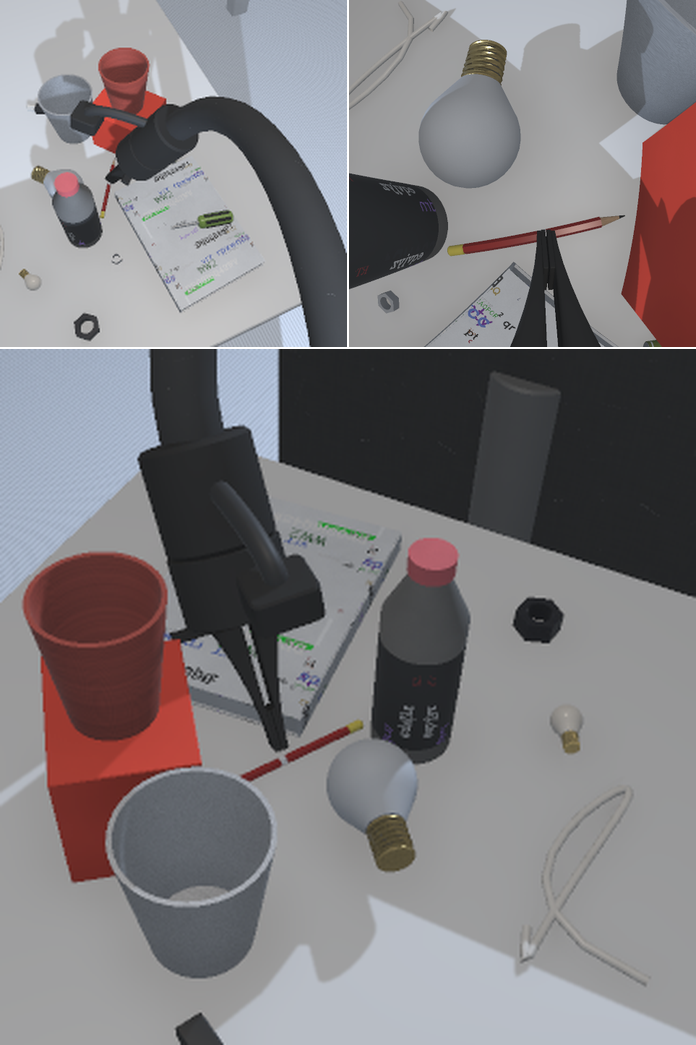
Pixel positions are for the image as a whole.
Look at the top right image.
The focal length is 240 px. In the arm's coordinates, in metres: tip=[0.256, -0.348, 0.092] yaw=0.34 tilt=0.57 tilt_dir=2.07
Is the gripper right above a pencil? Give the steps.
Pencil: at (530, 236)
Where the gripper would land: (545, 238)
Offset right in the picture: about -0.010 m
Offset up in the picture: about 0.001 m
Picture right, in the arm's axes = (cos(yaw), sin(yaw)) = (cos(0.34), sin(0.34)) = (0.943, 0.333)
Picture up, in the arm's axes = (-sin(yaw), cos(yaw)) = (-0.333, 0.943)
Move = offset right * picture right + offset up * picture up = -0.010 * (0.943, 0.333) + 0.001 * (-0.333, 0.943) = (-0.010, -0.002) m
Goal = tip + move = (0.256, -0.348) + (-0.010, -0.002) = (0.246, -0.350) m
Length of the move = sqrt((-0.010)^2 + (-0.002)^2) = 0.010 m
Lined up (within 0.02 m)? 0.010 < 0.02, so yes
